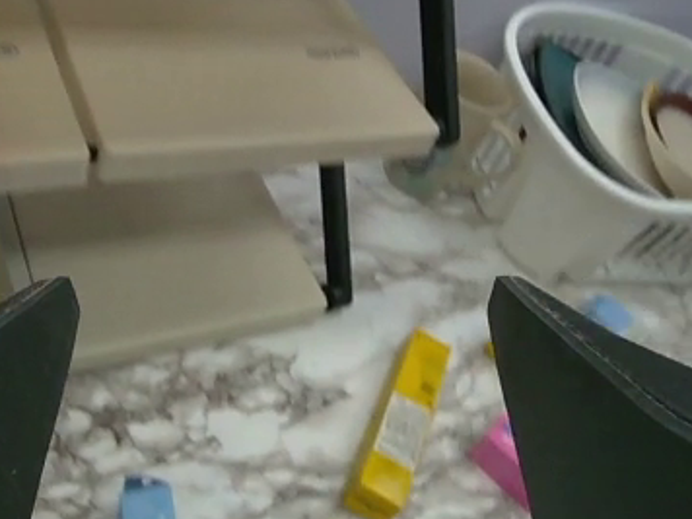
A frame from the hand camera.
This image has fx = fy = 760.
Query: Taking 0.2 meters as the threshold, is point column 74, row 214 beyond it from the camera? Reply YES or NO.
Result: YES
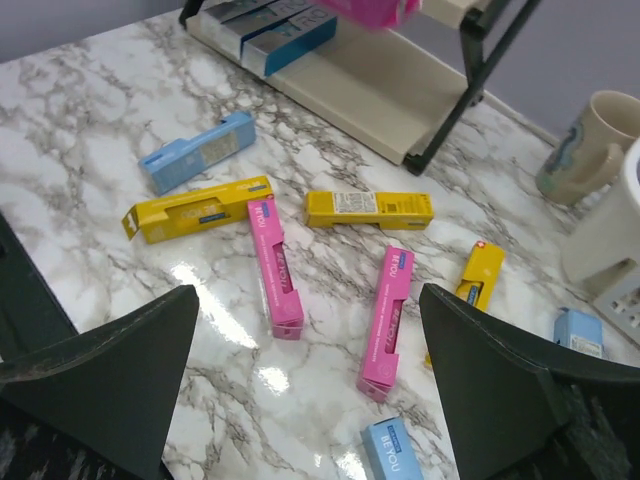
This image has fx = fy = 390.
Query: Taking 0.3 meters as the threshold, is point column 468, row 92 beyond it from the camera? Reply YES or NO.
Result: YES
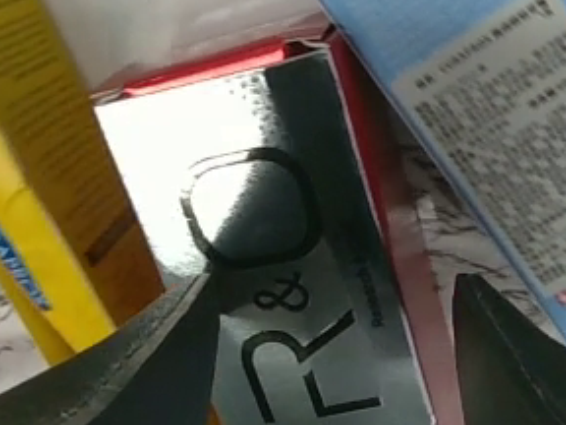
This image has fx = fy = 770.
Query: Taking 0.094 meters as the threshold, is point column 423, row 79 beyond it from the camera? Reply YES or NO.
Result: YES
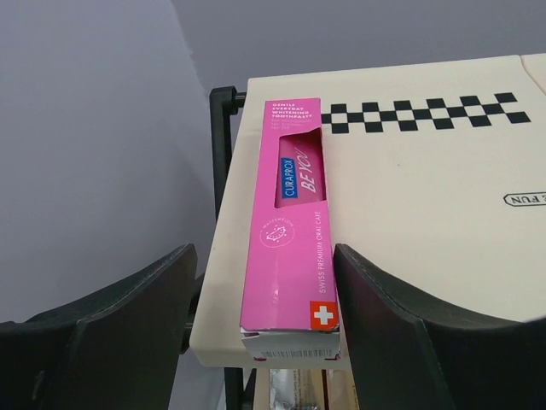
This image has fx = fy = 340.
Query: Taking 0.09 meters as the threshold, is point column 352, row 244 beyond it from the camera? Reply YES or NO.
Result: YES
